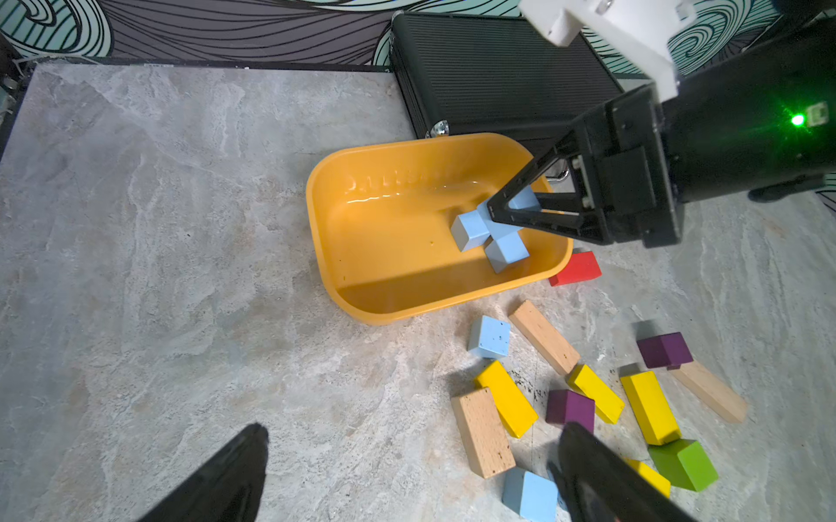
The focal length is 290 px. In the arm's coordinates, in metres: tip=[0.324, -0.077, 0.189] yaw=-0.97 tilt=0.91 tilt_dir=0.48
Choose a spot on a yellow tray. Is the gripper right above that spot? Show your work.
Yellow tray: pixel (390, 194)
Where the gripper would land: (380, 418)
Error right in the picture: about 0.001 m
Error up in the picture: about 0.220 m
Picture right, in the arm's axes = (cos(yaw), sin(yaw)) = (cos(-0.97), sin(-0.97)) = (0.565, -0.825)
Picture up, in the arm's axes = (-sin(yaw), cos(yaw)) = (0.825, 0.565)
Move = error right * picture right + error up * picture up = 0.001 * (0.565, -0.825) + 0.220 * (0.825, 0.565) = (0.182, 0.123) m
Goal = tip + move = (0.324, -0.077) + (0.182, 0.123) = (0.506, 0.046) m
Distance to move = sqrt(0.182^2 + 0.123^2) = 0.220 m
Lined up (within 0.02 m)? 0.220 >= 0.02, so no
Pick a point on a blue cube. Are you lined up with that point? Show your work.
Blue cube: pixel (506, 249)
Where the gripper would land: (380, 418)
Error right in the picture: about 0.125 m
Error up in the picture: about 0.151 m
Picture right, in the arm's axes = (cos(yaw), sin(yaw)) = (cos(-0.97), sin(-0.97)) = (0.565, -0.825)
Picture up, in the arm's axes = (-sin(yaw), cos(yaw)) = (0.825, 0.565)
Move = error right * picture right + error up * picture up = 0.125 * (0.565, -0.825) + 0.151 * (0.825, 0.565) = (0.195, -0.018) m
Goal = tip + move = (0.324, -0.077) + (0.195, -0.018) = (0.519, -0.095) m
Distance to move = sqrt(0.195^2 + (-0.018)^2) = 0.196 m
Lined up (within 0.02 m)? 0.196 >= 0.02, so no
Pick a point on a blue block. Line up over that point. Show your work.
Blue block: pixel (489, 330)
Where the gripper would land: (380, 418)
Error right in the picture: about 0.097 m
Error up in the picture: about 0.069 m
Picture right, in the arm's axes = (cos(yaw), sin(yaw)) = (cos(-0.97), sin(-0.97)) = (0.565, -0.825)
Picture up, in the arm's axes = (-sin(yaw), cos(yaw)) = (0.825, 0.565)
Move = error right * picture right + error up * picture up = 0.097 * (0.565, -0.825) + 0.069 * (0.825, 0.565) = (0.112, -0.041) m
Goal = tip + move = (0.324, -0.077) + (0.112, -0.041) = (0.436, -0.118) m
Distance to move = sqrt(0.112^2 + (-0.041)^2) = 0.119 m
Already lined up (within 0.02 m)? 0.119 >= 0.02, so no
